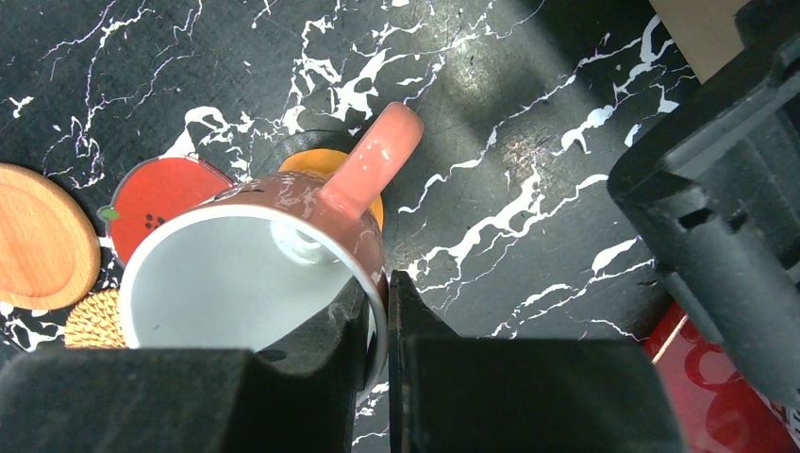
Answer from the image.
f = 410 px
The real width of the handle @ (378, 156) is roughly 1.5 cm.
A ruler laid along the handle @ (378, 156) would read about 3.8 cm.
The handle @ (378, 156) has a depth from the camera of 12.2 cm.
